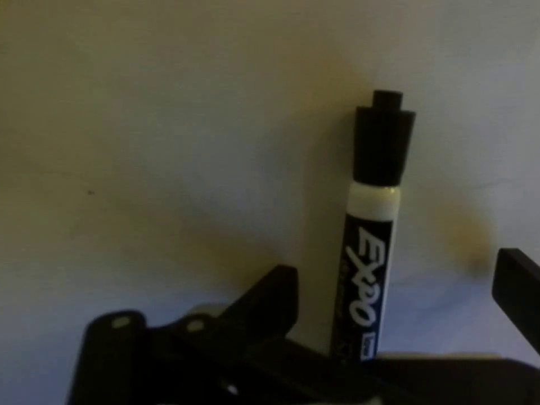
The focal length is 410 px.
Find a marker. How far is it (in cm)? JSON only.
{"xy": [383, 122], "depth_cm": 11.8}
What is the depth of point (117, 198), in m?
0.127
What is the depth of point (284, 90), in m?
0.128
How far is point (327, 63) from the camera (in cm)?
12.8
